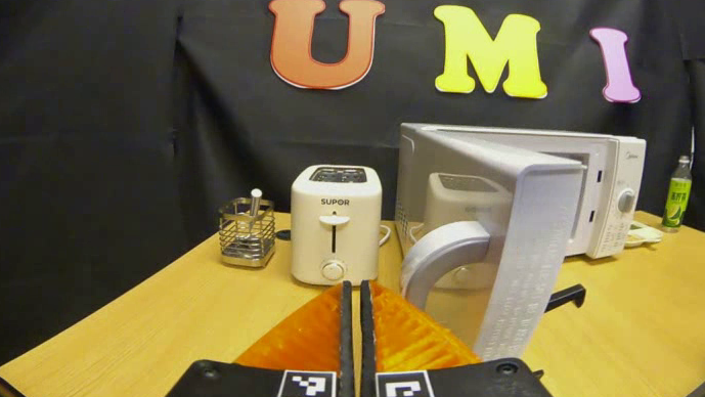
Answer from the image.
**Can you tell me which is farther away, the point at <632, 78> or the point at <160, 342>?**
That's the point at <632, 78>.

**How much distance separates the camera from the point at <89, 81>? (Unit: centimetres)**
Approximately 47.5 cm.

**Can you estimate how far the point at <160, 342> is from the point at <391, 256>? (Unit: centimetres)**
Looks like 37.8 cm.

**How much distance separates the camera from the point at <134, 85>? (Unit: centimetres)**
That's 59.0 cm.

**Give me the range from the camera to the point at <391, 256>. (Unit: centimetres)**
53.3 cm.

**Who's farther from the camera here, the point at <102, 88> or the point at <133, 345>?**
The point at <102, 88>.

**The point at <89, 81> is how far from the point at <632, 78>? (Unit: centimetres)**
Close to 147.8 cm.

